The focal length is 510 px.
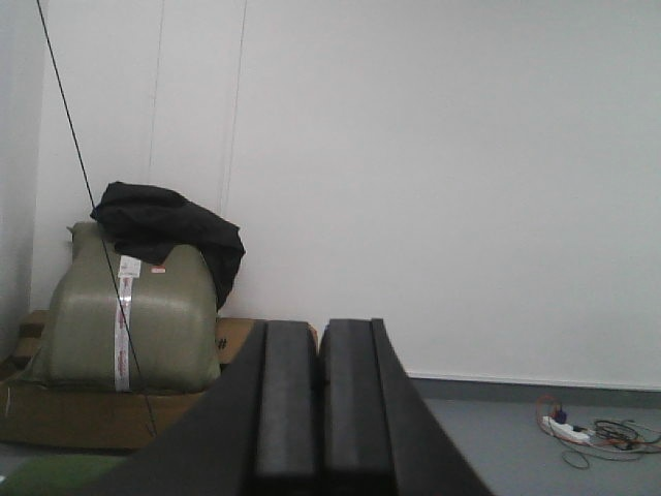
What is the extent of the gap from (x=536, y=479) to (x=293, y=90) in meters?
1.875

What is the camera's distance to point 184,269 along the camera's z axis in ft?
6.445

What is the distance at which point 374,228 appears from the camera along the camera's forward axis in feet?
8.028

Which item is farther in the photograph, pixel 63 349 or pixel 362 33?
pixel 362 33

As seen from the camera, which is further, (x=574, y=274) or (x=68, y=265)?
(x=574, y=274)

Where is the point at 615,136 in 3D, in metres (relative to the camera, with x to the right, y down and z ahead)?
(1.491, -0.444, 2.593)

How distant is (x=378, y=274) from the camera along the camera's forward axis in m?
2.474

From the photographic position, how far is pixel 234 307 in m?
2.387

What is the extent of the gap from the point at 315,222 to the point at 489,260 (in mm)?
898

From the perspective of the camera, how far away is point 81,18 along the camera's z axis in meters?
2.173

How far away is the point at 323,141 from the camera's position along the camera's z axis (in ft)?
7.774

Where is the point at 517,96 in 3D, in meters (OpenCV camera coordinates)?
(0.966, -0.623, 2.491)

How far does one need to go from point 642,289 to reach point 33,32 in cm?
312.5

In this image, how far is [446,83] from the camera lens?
2430 mm

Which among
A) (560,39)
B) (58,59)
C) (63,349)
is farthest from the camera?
(560,39)

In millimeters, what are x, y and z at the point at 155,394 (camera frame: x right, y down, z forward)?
(-560, 581, 1762)

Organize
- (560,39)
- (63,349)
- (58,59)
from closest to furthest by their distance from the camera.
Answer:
(63,349), (58,59), (560,39)

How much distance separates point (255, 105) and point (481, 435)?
1773 millimetres

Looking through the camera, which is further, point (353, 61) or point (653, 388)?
point (653, 388)

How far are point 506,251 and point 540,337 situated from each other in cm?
49.7

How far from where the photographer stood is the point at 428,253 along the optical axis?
2.501 metres

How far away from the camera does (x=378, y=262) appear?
2468 millimetres

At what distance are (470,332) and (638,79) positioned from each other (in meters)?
1.526
